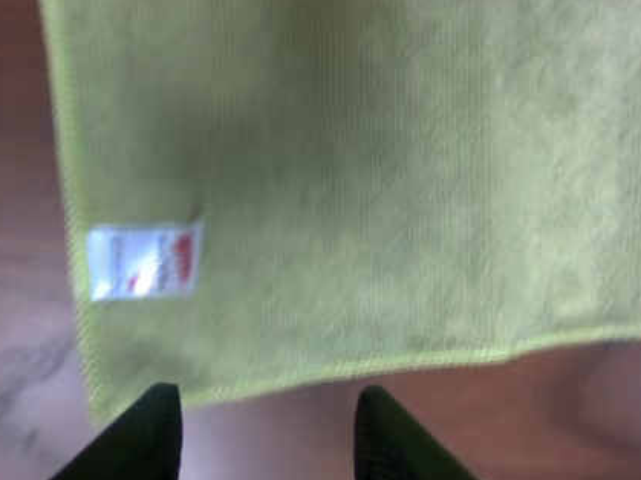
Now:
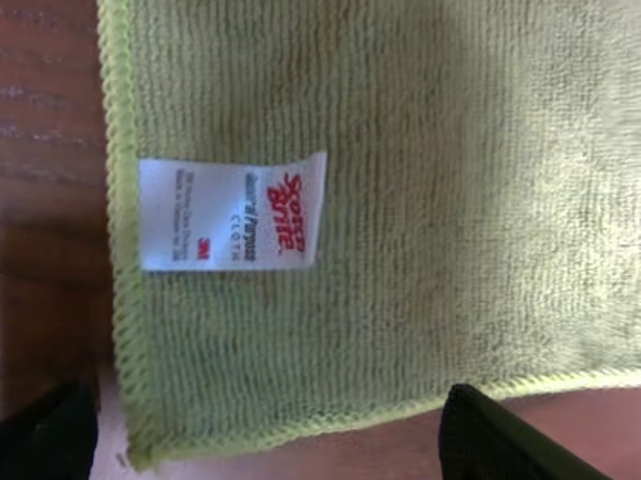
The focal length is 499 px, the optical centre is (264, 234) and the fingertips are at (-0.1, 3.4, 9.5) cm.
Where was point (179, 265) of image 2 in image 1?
[115, 296]
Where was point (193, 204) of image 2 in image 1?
[122, 258]
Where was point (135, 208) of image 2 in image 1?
[85, 263]
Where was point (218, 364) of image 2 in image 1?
[144, 357]
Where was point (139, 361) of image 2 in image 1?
[91, 358]
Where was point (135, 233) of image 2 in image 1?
[86, 278]
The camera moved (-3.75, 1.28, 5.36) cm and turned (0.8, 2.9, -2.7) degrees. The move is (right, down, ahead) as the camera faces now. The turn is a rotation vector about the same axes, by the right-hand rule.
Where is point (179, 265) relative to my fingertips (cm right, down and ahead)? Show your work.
In image 1: (115, 296)
Lens distortion: small
Corrected for the turn = (115, 296) rotated by (-0.8, -2.9, 2.7) degrees = (84, 296)
Disparity in x = 84 - 179 = -95 px
Pixels from centre = 84 - 264 = -180 px
Depth = (focal length × move right - pixels from centre × move ahead) / disparity = (499 × (-3.75) - (-180) × 5.36) / (-95) = (-1871.25 - (-964.8)) / (-95) = -906.45 / (-95) = 9.5 cm
Right of the camera = (x - centre x) × depth / focal length = (179 - 264) × 9.5 / 499 = -1.6 cm
Down from the camera = (y - centre y) × depth / focal length = (265 - 234) × 9.5 / 499 = 0.6 cm
From the fingertips = (right, down, depth) - fingertips = (-1.6, 0.6, 9.5) - (-0.1, 3.4, 9.5) = (-1.5, -2.8, 0.0) cm
Would closing now pinch that exact spot? no
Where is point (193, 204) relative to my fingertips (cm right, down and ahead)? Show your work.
In image 1: (122, 258)
Lens distortion: small
Corrected for the turn = (122, 258) rotated by (-0.8, -2.9, 2.7) degrees = (93, 258)
Disparity in x = 93 - 193 = -100 px
Pixels from centre = 93 - 264 = -171 px
Depth = (focal length × move right - pixels from centre × move ahead) / disparity = (499 × (-3.75) - (-171) × 5.36) / (-100) = (-1871.25 - (-916.56)) / (-100) = -954.69 / (-100) = 9.5 cm
Right of the camera = (x - centre x) × depth / focal length = (193 - 264) × 9.5 / 499 = -1.4 cm
Down from the camera = (y - centre y) × depth / focal length = (204 - 234) × 9.5 / 499 = -0.6 cm
From the fingertips = (right, down, depth) - fingertips = (-1.4, -0.6, 9.5) - (-0.1, 3.4, 9.5) = (-1.3, -4.0, 0.0) cm
Would closing now pinch that exact spot? no
